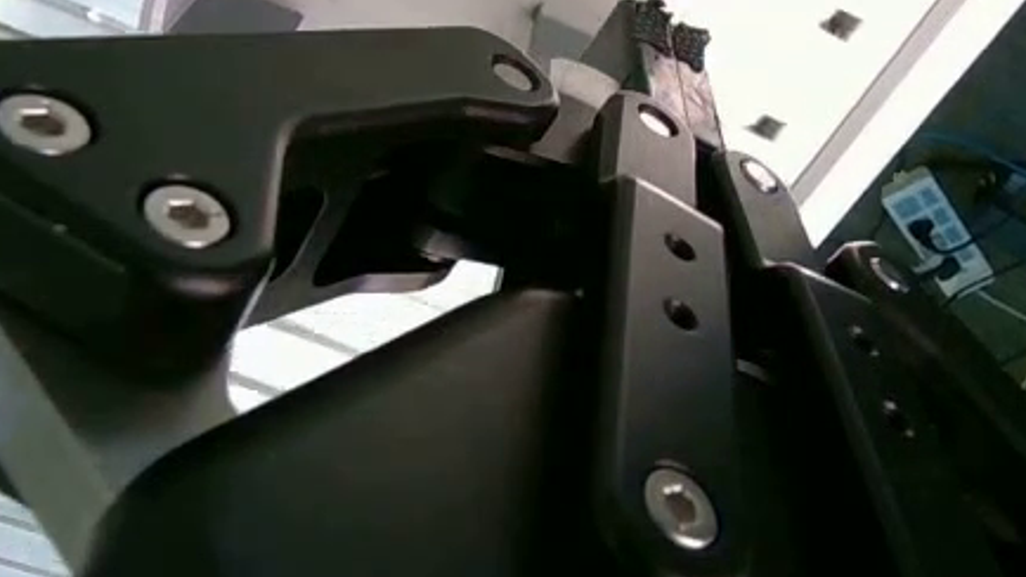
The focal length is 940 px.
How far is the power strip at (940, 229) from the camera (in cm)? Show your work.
True size ≈ 7.7 cm
Edges: (912, 247), (960, 217)
Size in pixels = √((960 - 912)² + (247 - 217)²) = 57 px
Depth = focal length · true size / size in pixels = 940 · 7.7 / 57 = 127.0 cm
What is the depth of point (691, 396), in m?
0.081
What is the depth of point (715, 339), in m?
0.091
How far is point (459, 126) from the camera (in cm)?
10.9
